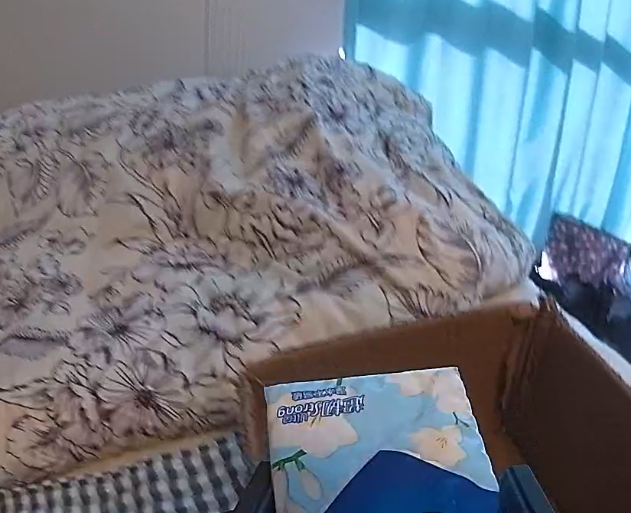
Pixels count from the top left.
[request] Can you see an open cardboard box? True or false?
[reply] true
